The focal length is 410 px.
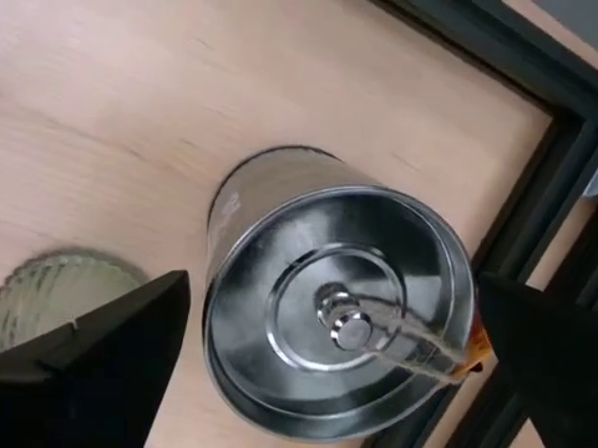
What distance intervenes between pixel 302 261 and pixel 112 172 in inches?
3.87

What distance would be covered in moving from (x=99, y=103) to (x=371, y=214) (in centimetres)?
11.8

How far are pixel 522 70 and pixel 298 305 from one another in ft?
0.463

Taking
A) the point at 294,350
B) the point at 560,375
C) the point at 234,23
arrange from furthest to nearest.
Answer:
the point at 234,23 > the point at 294,350 > the point at 560,375

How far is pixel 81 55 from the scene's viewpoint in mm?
155

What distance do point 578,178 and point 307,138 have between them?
0.132 m

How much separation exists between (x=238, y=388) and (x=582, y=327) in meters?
0.094

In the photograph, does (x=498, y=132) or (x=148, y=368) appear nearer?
(x=148, y=368)

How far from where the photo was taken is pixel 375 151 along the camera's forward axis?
0.619 ft

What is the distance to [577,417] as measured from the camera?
0.074 metres

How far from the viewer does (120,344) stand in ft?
0.240

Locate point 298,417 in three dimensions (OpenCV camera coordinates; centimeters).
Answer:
(0.0, 6.5, 13.4)

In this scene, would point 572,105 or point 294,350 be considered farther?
point 572,105

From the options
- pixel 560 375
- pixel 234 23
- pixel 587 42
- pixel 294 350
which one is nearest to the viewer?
pixel 560 375

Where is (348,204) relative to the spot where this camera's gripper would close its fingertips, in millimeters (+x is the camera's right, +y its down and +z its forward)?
(3, -24, 11)

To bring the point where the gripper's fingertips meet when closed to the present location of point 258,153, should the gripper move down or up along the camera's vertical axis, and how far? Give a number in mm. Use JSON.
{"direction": "up", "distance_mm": 50}

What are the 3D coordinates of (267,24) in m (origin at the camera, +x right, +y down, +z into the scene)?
(-0.013, -0.081, 0.164)

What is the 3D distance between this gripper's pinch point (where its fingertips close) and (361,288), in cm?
2.0

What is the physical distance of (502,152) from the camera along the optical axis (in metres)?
0.202

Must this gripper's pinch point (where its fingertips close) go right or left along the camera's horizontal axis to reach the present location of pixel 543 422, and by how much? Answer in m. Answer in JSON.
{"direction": "right", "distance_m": 0.039}

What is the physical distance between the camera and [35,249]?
172 mm

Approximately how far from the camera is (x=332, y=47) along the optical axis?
0.172 metres

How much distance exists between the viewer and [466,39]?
0.165m

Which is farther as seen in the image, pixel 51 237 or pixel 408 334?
pixel 51 237

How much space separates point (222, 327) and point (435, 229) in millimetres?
72

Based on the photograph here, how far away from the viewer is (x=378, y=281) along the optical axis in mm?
129

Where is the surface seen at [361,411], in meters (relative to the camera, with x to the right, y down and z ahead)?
(0.022, 0.065, 0.139)
